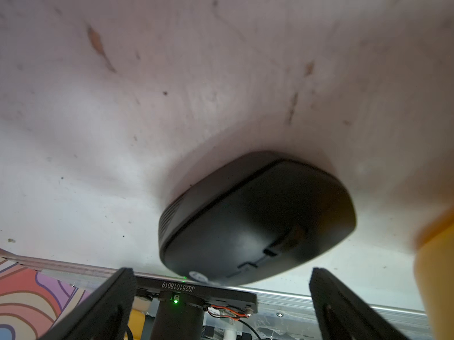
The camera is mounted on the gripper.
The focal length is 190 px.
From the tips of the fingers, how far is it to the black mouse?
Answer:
Distance is 5.1 cm.
